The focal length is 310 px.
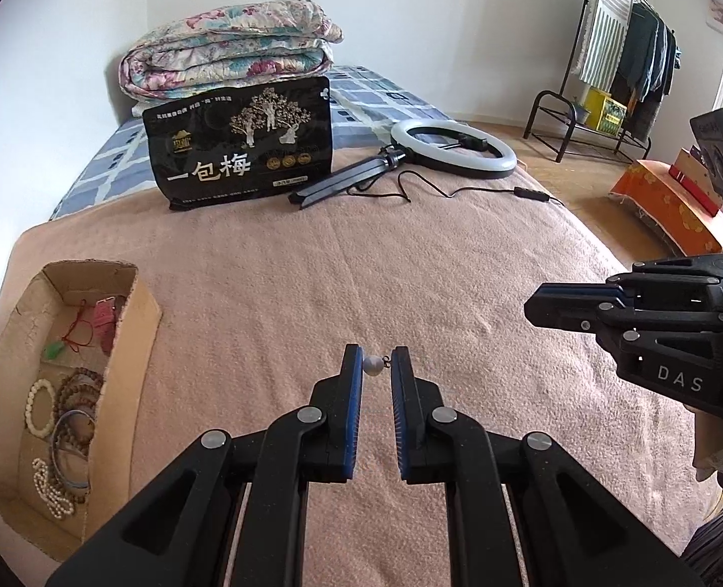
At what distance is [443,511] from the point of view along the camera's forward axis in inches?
6.86

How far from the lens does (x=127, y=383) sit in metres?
0.184

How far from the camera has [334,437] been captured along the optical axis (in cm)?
7.7

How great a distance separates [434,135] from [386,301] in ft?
1.651

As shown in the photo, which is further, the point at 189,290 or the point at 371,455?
the point at 189,290

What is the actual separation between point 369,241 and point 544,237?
0.255 m

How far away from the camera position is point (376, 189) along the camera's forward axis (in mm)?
420

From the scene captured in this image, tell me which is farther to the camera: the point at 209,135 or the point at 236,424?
the point at 209,135

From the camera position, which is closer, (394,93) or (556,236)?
(556,236)

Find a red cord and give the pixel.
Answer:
(55, 350)

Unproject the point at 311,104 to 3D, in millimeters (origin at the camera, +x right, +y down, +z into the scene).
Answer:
(-63, -229, 324)

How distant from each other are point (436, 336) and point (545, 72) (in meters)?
2.293

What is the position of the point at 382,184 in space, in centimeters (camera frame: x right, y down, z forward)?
(3.0, -15.8, 43.2)

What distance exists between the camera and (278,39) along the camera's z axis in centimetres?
70.8

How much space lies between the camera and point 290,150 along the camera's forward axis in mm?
349

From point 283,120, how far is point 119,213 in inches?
11.28

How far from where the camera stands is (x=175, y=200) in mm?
356

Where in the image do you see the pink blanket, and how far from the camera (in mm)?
[422,270], 324 mm

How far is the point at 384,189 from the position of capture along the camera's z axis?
42.1 centimetres
